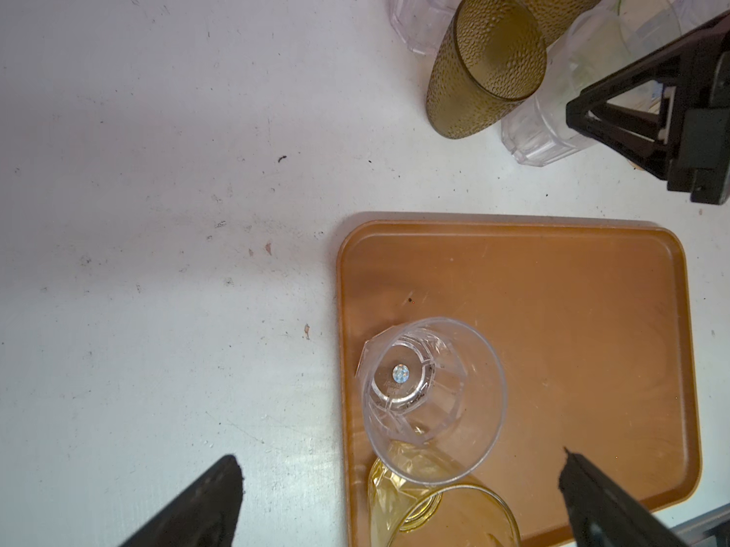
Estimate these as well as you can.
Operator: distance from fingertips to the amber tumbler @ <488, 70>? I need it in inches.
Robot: 9.2 in
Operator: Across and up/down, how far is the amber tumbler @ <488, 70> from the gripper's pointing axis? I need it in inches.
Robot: 2.4 in to the right, then 4.4 in up
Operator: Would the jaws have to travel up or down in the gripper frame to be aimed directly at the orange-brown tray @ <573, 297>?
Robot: Down
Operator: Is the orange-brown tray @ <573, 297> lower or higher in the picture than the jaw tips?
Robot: Higher
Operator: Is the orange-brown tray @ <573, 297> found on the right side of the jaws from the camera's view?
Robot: Yes
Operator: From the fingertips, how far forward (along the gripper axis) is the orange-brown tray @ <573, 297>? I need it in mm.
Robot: 223 mm
